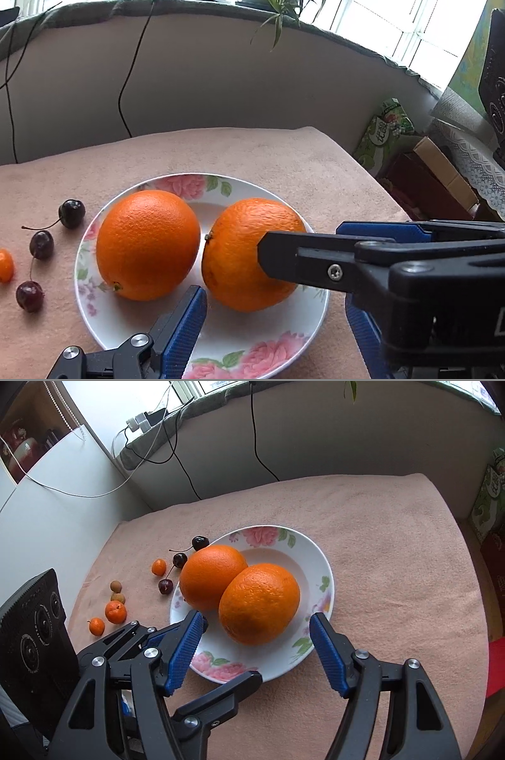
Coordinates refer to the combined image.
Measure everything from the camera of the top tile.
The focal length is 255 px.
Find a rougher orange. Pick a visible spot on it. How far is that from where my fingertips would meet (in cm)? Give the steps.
Where the fingertips would meet: at (276, 289), depth ≈ 13.1 cm
Rougher orange: at (237, 254), depth ≈ 13.1 cm
Forward = object depth − fingertip depth = 13.1 − 13.1 = 0.0 cm
Right of the fingertips ≈ -2.1 cm
Down from the fingertips ≈ -1.8 cm
Straight-line distance = √(forward² + right² + down²) = √(0.0² + (-2.1)² + (-1.8)²) = 2.8 cm
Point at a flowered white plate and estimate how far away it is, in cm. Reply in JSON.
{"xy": [216, 366], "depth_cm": 12.2}
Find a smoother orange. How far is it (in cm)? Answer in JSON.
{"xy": [148, 244], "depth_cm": 12.4}
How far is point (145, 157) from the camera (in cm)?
26.6
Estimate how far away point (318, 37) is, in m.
0.444
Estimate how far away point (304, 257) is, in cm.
8.2
